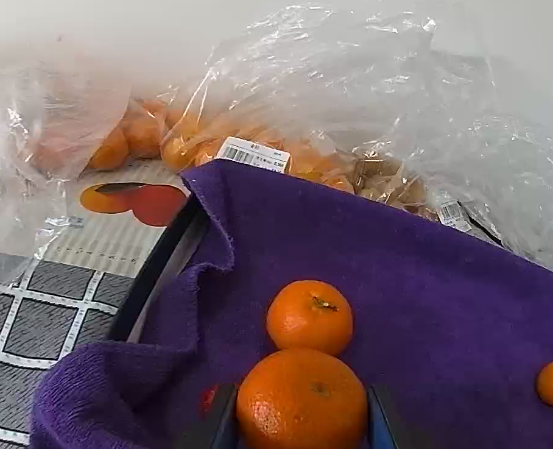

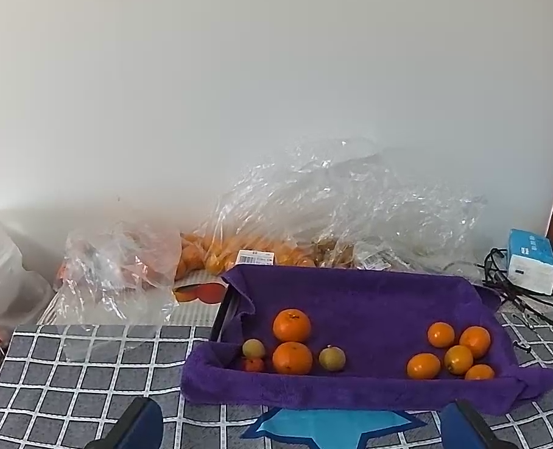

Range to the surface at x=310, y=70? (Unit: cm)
The surface at x=310, y=70 has a depth from the camera of 56.3 centimeters.
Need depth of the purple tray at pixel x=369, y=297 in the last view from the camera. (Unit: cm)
The purple tray at pixel x=369, y=297 in the last view sits 49.9 centimeters from the camera.
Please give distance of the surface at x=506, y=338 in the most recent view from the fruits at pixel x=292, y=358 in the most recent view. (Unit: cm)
The distance separating the surface at x=506, y=338 in the most recent view and the fruits at pixel x=292, y=358 in the most recent view is roughly 27.5 centimeters.
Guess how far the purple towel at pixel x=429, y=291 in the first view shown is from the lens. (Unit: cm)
Seen from the camera, the purple towel at pixel x=429, y=291 in the first view shown lies at a depth of 25.0 centimeters.
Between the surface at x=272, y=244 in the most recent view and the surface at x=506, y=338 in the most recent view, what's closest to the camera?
In the comparison between the surface at x=272, y=244 in the most recent view and the surface at x=506, y=338 in the most recent view, the closer to the camera is the surface at x=506, y=338 in the most recent view.
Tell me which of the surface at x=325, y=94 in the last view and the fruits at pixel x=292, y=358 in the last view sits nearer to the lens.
Between the fruits at pixel x=292, y=358 in the last view and the surface at x=325, y=94 in the last view, the nearer to the camera turns out to be the fruits at pixel x=292, y=358 in the last view.
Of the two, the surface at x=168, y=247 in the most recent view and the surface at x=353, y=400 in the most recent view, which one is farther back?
Of the surface at x=168, y=247 in the most recent view and the surface at x=353, y=400 in the most recent view, the more distant from the viewpoint is the surface at x=168, y=247 in the most recent view.
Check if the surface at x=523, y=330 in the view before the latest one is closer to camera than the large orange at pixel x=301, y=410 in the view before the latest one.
no
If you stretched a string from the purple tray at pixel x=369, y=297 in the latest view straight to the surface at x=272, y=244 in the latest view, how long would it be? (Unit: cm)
Measured point to point, the purple tray at pixel x=369, y=297 in the latest view and the surface at x=272, y=244 in the latest view are 16.7 centimeters apart.
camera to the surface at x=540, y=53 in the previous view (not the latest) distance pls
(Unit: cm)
The z-distance from the camera to the surface at x=540, y=53 in the previous view (not the latest) is 31.8 centimeters.
